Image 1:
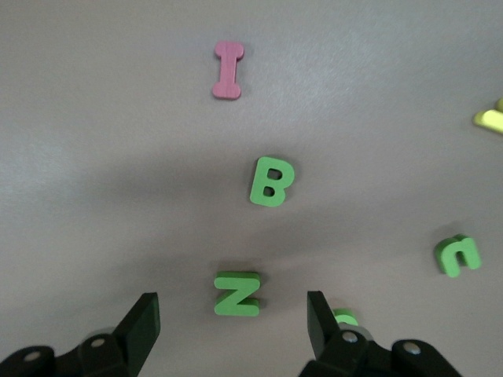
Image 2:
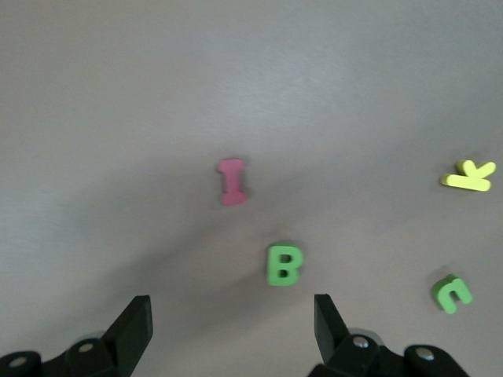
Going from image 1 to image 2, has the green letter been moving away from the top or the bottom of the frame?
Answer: the top
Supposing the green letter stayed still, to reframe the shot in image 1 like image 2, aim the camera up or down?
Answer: up
